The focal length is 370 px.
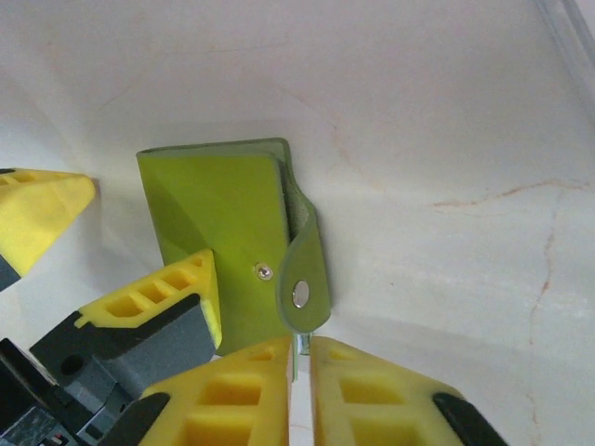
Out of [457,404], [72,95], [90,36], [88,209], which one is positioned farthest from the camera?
[88,209]

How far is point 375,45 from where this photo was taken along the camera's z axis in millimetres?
119

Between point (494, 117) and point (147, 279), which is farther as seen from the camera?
point (147, 279)

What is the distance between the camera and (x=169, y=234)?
6.96 inches

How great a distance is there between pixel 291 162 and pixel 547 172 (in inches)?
3.46

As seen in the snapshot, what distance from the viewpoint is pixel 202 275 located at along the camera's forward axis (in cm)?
14.9

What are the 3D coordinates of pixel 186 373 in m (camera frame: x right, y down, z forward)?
(-0.022, 0.030, 0.072)

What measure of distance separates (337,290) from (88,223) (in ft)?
0.560

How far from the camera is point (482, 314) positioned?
134 millimetres

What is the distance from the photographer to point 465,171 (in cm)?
12.0

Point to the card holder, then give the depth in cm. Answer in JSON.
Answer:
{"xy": [214, 218], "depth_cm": 16.0}

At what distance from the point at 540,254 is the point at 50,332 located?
0.157 meters

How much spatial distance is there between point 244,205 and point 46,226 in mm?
126

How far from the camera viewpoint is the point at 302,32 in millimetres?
129

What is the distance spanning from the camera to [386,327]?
0.156 meters

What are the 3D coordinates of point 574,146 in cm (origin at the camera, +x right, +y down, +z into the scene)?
(8.0, -2.2, 10.4)

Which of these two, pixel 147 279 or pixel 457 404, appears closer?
pixel 457 404

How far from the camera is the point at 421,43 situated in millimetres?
113
